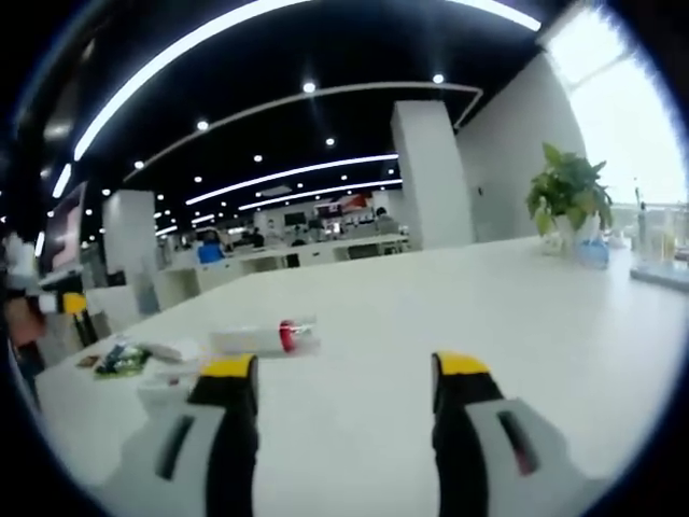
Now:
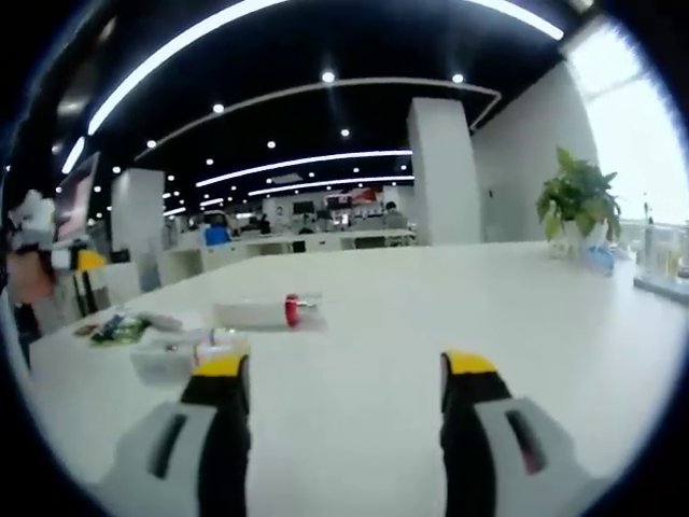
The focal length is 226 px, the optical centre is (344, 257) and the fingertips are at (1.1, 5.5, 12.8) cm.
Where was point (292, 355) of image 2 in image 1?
[290, 381]
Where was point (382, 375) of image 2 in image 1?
[377, 395]
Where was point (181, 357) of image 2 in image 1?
[183, 390]
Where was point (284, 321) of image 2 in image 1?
[280, 347]
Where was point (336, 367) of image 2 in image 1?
[332, 391]
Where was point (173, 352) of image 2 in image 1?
[176, 387]
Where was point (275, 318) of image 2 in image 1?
[271, 344]
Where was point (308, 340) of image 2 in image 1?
[305, 364]
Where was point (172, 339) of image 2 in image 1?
[173, 372]
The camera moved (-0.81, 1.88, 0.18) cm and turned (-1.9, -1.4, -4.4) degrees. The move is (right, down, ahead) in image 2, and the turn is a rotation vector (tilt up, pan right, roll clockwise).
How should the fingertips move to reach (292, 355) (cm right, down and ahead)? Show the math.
In image 1: (290, 381)
Lens distortion: too large to triangulate
Depth ≈ 21.6 cm
Right of the camera ≈ -5.5 cm
Down from the camera ≈ 10.2 cm
Offset = (right, down, depth) - fingertips = (-5.5, 10.2, 21.6) - (1.1, 5.5, 12.8) = (-6.6, 4.7, 8.8) cm
Is that point where the fingertips would close? no
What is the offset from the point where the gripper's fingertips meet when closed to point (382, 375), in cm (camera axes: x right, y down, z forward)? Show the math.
In image 1: (377, 395)
Lens distortion: too large to triangulate
Depth ≈ 17.5 cm
Right of the camera ≈ 3.3 cm
Down from the camera ≈ 10.3 cm
Offset = (right, down, depth) - fingertips = (3.3, 10.3, 17.5) - (1.1, 5.5, 12.8) = (2.2, 4.8, 4.7) cm
Is that point where the fingertips would close? no
